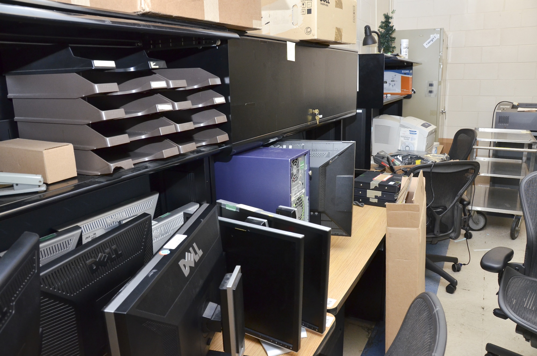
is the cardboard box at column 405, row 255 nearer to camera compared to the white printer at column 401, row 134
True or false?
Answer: True
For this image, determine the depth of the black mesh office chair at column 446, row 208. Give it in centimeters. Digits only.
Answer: 326.3
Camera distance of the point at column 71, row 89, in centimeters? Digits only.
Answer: 153.2
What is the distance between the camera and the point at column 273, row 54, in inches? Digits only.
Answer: 85.3
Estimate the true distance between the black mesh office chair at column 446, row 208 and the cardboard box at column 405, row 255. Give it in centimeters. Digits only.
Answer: 113.4
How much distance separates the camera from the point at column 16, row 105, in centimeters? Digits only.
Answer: 164.4
